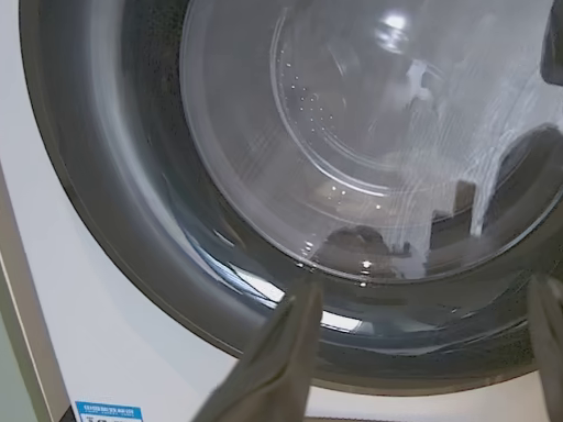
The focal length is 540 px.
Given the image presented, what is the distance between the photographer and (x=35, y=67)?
0.372 meters

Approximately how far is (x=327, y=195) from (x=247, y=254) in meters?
0.078

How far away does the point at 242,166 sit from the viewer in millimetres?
445

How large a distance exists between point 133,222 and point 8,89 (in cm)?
13.4

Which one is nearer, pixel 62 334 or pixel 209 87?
pixel 209 87

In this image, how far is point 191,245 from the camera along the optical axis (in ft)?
1.459

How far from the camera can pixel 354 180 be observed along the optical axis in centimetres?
43.2

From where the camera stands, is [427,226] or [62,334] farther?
[62,334]

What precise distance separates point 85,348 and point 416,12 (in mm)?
431

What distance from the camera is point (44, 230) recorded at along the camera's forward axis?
1.652 ft

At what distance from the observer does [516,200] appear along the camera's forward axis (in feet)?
1.274

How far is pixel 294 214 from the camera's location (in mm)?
456

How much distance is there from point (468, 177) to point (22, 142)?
0.343 metres

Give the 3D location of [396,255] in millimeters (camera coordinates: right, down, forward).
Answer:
(94, 38, 438)

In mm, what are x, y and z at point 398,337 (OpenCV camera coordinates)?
(94, 105, 430)

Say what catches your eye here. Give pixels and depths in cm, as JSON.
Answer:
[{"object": "washing machine door", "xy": [88, 192], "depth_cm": 42.2}]

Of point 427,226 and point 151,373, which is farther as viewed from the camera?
point 151,373

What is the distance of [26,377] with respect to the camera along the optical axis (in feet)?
1.974
